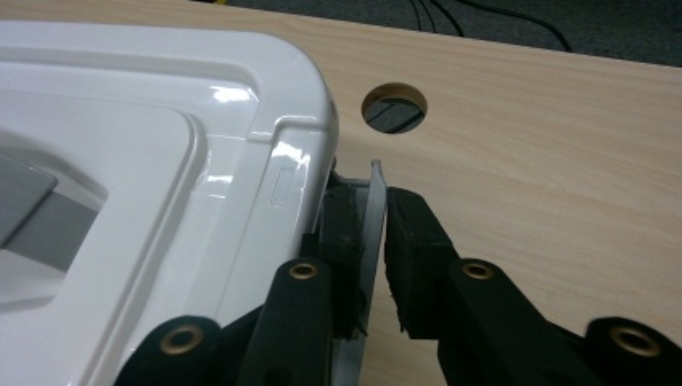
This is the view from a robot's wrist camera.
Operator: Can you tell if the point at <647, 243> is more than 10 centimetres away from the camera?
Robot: Yep.
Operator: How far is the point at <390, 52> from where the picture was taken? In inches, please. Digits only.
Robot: 11.6
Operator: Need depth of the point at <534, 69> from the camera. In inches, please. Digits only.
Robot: 10.5
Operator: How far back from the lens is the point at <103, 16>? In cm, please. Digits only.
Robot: 37.5
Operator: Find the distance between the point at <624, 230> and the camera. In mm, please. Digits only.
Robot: 205
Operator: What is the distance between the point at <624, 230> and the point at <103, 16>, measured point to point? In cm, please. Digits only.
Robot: 50.4
